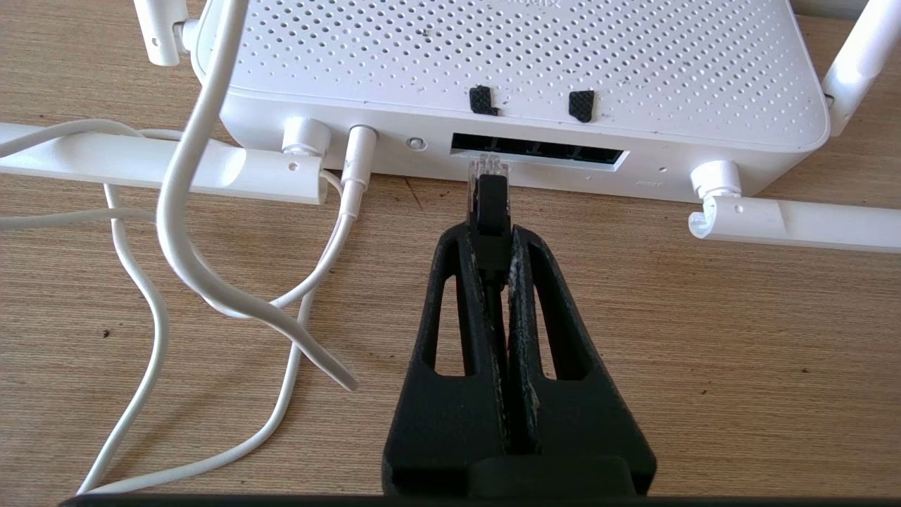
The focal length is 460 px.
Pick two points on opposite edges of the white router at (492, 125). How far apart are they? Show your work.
Real span ≈ 21.8 cm
Edge pixels: (225, 125), (843, 125)
Span in the image = 843 − 225 = 618 px
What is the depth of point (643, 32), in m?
0.153
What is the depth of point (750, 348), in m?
0.151
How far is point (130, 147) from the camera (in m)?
0.132
